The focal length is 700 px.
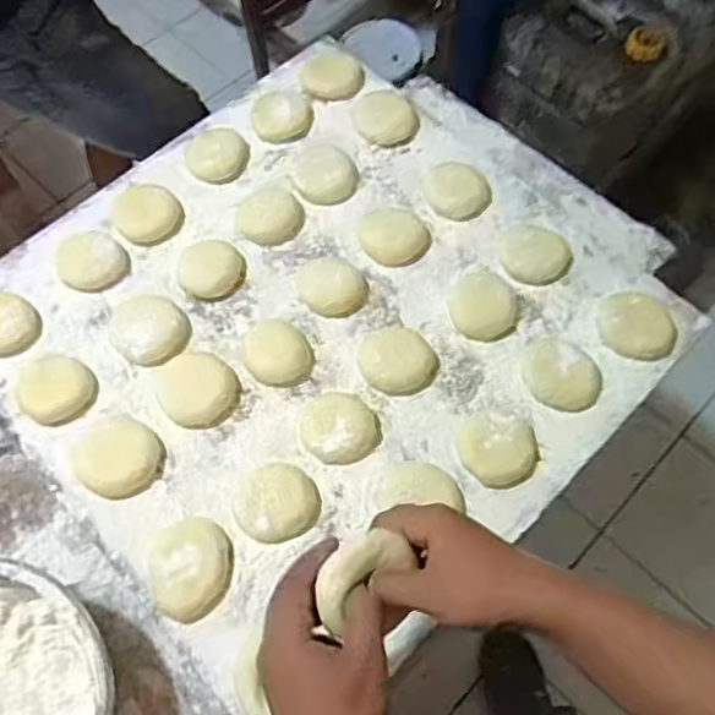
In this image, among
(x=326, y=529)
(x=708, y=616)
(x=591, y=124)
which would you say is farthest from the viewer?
(x=708, y=616)

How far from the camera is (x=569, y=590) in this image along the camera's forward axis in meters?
0.431

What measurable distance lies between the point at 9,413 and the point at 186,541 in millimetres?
231

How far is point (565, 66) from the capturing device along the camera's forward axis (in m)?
1.263

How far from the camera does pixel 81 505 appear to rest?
2.106 ft

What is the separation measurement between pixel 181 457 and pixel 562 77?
1.023m

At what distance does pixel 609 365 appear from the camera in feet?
2.262

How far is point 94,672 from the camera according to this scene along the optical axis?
54.9cm

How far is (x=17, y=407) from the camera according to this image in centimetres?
68.1

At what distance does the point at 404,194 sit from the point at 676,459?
113.5 cm

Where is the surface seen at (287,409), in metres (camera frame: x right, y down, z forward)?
(-0.068, 0.050, 0.672)

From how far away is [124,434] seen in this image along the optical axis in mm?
639

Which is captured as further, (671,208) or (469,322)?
(671,208)

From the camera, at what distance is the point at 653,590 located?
1.468 m

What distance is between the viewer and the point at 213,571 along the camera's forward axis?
597mm

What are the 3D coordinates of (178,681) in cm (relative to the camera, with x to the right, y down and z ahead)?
(-16.0, 28.9, 62.3)

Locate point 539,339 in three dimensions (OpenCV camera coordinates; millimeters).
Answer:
(184, -18, 706)

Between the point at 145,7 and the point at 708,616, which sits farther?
the point at 145,7

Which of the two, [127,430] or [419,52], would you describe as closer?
[127,430]

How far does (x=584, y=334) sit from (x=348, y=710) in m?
0.442

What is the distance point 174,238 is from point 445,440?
1.199 ft

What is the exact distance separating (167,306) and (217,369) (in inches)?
3.30

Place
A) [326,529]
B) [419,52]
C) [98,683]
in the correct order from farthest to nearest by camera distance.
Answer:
[419,52]
[326,529]
[98,683]
